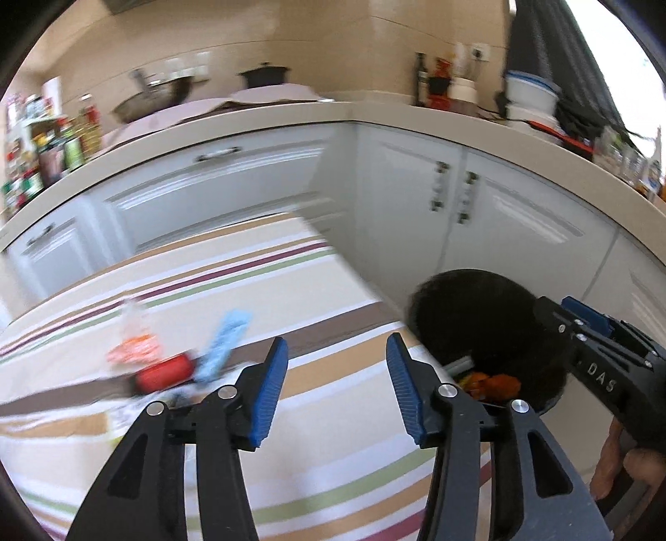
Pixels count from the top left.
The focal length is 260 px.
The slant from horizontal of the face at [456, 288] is 77°.
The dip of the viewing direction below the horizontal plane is 38°.
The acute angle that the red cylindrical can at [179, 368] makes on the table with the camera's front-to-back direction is 61°.
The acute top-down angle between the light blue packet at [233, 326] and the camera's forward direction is 10°.
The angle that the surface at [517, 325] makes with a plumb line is 13°.
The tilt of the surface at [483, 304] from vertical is 18°.
